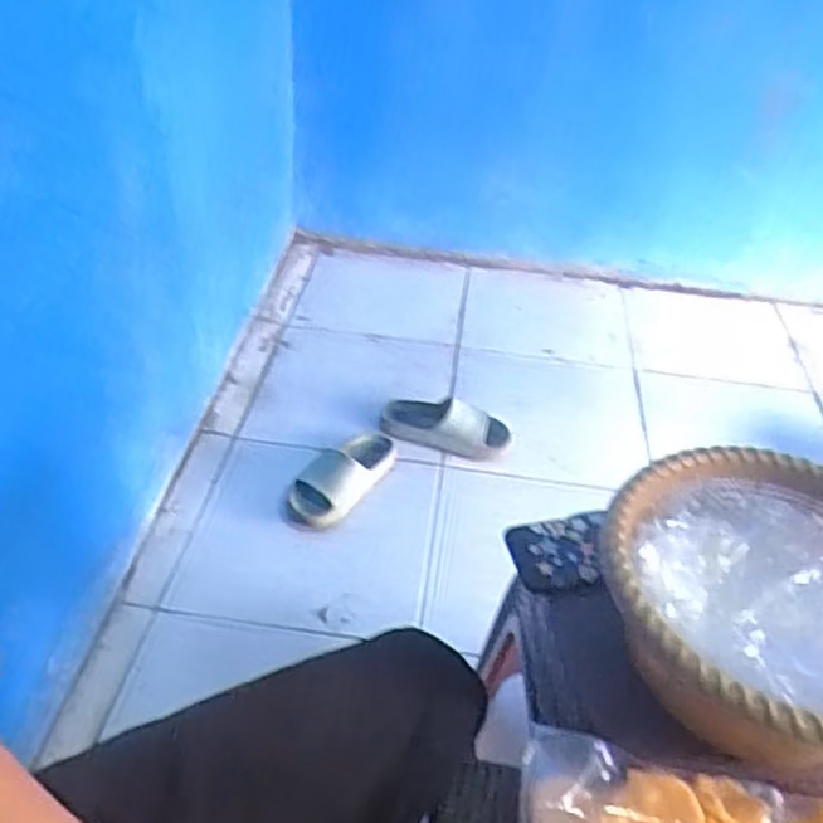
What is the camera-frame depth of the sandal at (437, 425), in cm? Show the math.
Edge pixels: (384, 406), (509, 443)
Actual size parallel to the image plane: about 25.2 cm
Size in the image = sqrt((509 - 384)^2 + (443 - 406)^2) = 130 px
Focal length: about 790 px
Depth = focal length * actual size / size in the image = 790 * 25.2 / 130 = 153.1 cm
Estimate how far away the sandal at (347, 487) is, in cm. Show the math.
Edge pixels: (380, 434), (296, 522)
Actual size parallel to the image plane: about 21.7 cm
Size in the image = sqrt((380 - 296)^2 + (522 - 434)^2) = 122 px
Depth = focal length * actual size / size in the image = 790 * 21.7 / 122 = 140.5 cm
